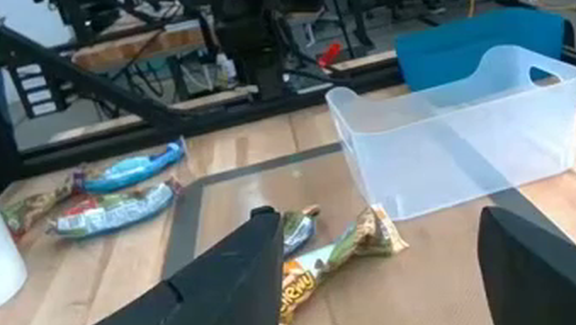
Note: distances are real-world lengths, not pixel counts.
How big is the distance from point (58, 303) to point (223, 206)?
0.163 metres

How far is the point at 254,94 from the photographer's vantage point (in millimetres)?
771

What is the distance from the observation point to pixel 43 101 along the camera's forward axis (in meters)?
1.891

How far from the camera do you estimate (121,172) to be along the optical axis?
642 millimetres

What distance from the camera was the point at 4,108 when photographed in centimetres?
76.5

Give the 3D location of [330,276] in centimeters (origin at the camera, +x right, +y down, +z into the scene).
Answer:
(3.1, 8.1, 40.0)

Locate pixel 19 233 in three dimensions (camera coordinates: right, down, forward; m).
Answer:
(-0.274, 0.073, 0.597)

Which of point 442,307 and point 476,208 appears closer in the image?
point 442,307

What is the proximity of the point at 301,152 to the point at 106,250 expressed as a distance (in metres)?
0.226

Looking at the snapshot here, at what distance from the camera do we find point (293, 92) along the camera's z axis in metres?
0.765

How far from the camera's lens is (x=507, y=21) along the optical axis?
28.44 inches

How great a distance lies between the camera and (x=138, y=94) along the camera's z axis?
736mm

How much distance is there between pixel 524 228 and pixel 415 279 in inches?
11.48

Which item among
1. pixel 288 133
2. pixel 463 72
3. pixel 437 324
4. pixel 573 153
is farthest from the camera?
pixel 288 133

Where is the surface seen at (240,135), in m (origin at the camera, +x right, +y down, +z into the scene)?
(-0.059, -0.036, 0.721)

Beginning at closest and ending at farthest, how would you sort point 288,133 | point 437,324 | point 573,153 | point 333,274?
point 437,324 → point 333,274 → point 573,153 → point 288,133

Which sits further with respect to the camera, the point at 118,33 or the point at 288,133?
the point at 118,33

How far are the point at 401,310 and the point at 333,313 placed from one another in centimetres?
4.5

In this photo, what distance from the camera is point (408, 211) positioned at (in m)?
0.442

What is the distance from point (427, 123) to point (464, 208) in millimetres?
79

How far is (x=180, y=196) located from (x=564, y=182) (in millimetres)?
372

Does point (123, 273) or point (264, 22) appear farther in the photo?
point (264, 22)

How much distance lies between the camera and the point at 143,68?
1937 millimetres
